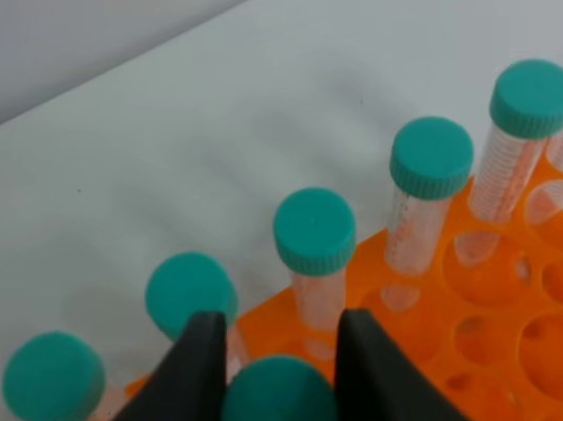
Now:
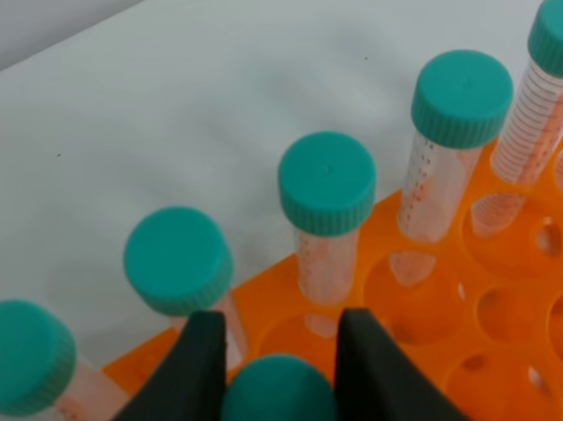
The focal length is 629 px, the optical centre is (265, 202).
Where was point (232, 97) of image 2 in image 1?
[238, 135]
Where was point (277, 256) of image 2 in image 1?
[279, 283]
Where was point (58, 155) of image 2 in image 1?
[79, 190]
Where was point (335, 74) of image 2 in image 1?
[333, 114]
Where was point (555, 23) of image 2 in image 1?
[510, 95]
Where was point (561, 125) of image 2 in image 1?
[524, 174]
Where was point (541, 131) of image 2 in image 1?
[508, 179]
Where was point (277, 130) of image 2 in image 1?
[279, 166]
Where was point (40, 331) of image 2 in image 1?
[76, 359]
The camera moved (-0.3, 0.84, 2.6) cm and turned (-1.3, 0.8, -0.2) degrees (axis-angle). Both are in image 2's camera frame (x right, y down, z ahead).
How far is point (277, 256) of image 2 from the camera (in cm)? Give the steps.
In image 1: (279, 283)
Lens distortion: small
Without the rotation = (279, 283) rotated by (1.3, -0.8, 0.2) degrees = (270, 269)
Parallax in y = 269 - 256 = 13 px
Pixels from centre = 269 - 202 = 67 px
Depth = (focal length * move down - pixels from centre * move ahead) / parallax = (629 * 0.84 - 67 * 2.6) / 13 = (528.36 - 174.2) / 13 = 354.16 / 13 = 27.2 cm
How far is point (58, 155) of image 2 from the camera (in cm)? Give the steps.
In image 1: (79, 190)
Lens distortion: small
Without the rotation = (79, 190) rotated by (1.3, -0.8, 0.2) degrees = (69, 175)
Parallax in y = 175 - 155 = 20 px
Pixels from centre = 175 - 202 = -27 px
Depth = (focal length * move down - pixels from centre * move ahead) / parallax = (629 * 0.84 - (-27) * 2.6) / 20 = (528.36 - (-70.2)) / 20 = 598.56 / 20 = 29.9 cm
